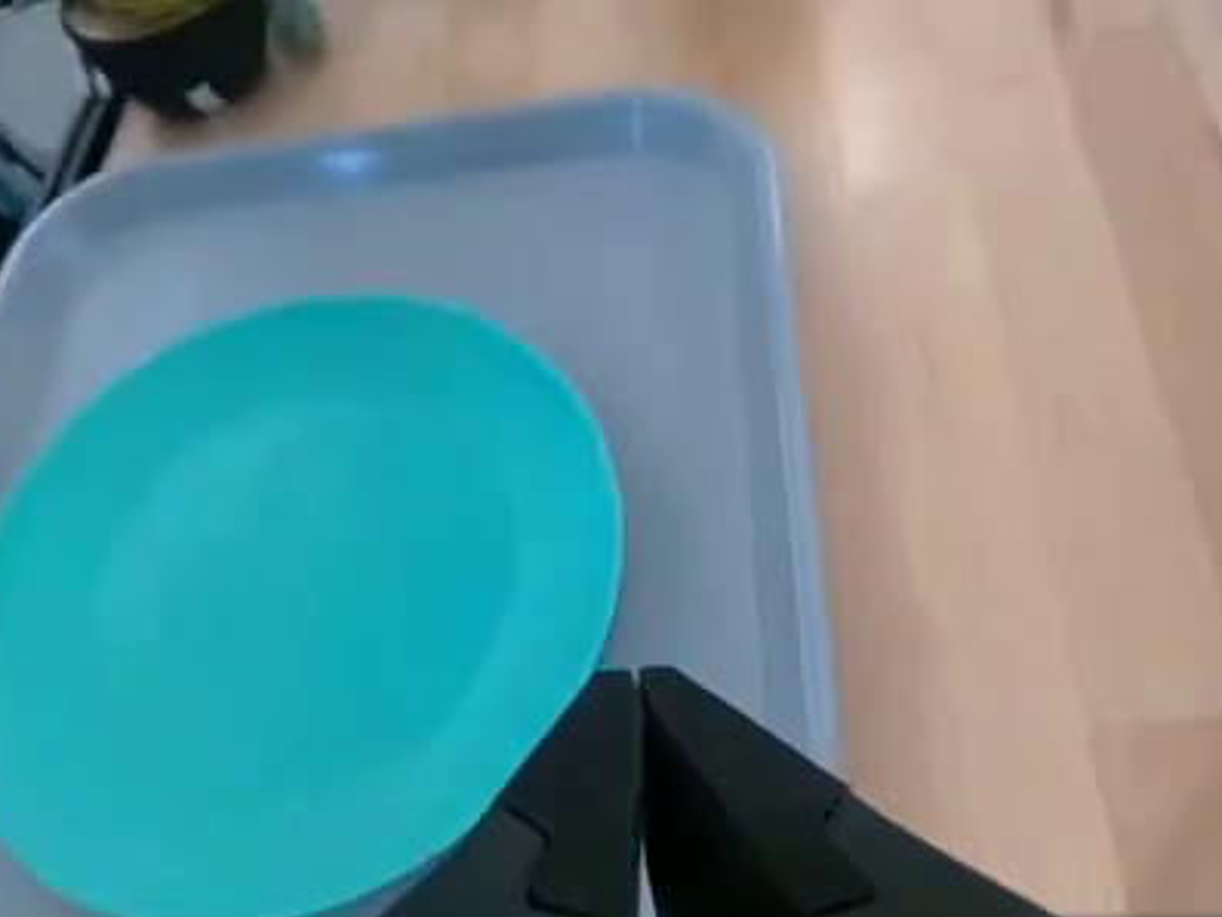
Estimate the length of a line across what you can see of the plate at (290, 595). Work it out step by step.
Physical size ≈ 25.2 cm
Edge pixels: (59, 890), (498, 331)
Apparent size = √((498 - 59)² + (890 - 331)²) = 711 px
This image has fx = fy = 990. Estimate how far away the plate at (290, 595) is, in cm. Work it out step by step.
Depth = focal length × physical size / apparent size = 990 × 25.2 / 711 = 35.1 cm
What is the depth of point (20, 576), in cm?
39.0
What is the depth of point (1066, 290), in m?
0.376
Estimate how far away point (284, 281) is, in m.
0.464
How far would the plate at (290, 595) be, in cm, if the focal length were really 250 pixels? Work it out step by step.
Depth = focal length × physical size / apparent size = 250 × 25.2 / 711 = 8.9 cm
